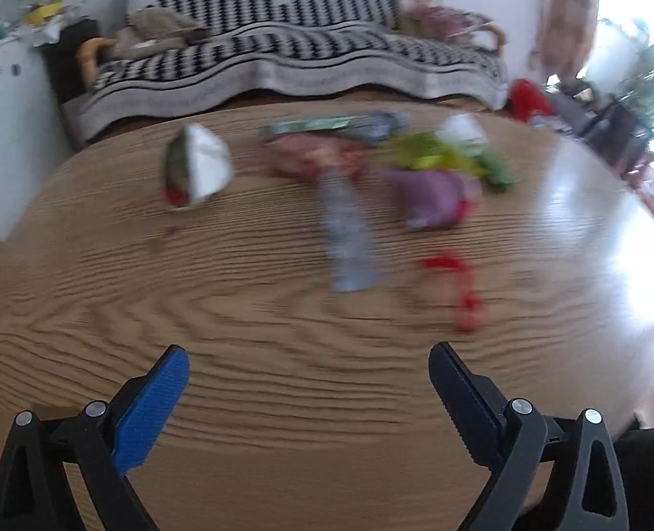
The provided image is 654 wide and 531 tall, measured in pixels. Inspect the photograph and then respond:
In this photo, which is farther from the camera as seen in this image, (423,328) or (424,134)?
(424,134)

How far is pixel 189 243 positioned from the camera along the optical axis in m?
0.228

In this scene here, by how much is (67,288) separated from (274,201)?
21.4 centimetres

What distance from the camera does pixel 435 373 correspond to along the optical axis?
10.4cm

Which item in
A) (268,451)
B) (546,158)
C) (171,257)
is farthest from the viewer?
(546,158)

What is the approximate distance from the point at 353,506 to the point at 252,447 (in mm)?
65

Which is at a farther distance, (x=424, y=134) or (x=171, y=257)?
(x=424, y=134)

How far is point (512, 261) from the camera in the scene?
0.234 m

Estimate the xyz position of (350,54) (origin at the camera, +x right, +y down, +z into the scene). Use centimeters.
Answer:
(9.0, -68.6, 78.9)

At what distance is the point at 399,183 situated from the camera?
254 mm

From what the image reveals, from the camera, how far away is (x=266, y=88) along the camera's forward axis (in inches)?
31.36

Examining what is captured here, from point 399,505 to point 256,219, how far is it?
0.237 m

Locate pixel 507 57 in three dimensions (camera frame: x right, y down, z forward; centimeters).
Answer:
(141.2, -156.2, 152.2)

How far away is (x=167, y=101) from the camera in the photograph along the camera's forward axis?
0.733 meters

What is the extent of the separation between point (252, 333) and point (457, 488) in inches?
6.41

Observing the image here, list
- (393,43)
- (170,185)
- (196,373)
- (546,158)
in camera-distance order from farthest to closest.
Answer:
(393,43)
(546,158)
(170,185)
(196,373)

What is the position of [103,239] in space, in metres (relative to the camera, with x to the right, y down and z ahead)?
(-0.216, -0.025, 0.228)

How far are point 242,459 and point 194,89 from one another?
3.141ft

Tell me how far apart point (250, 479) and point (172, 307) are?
0.419 feet

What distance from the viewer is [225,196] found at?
0.882 feet

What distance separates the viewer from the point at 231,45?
72.7 centimetres

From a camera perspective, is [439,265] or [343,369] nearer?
[343,369]

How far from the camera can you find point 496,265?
0.753 feet
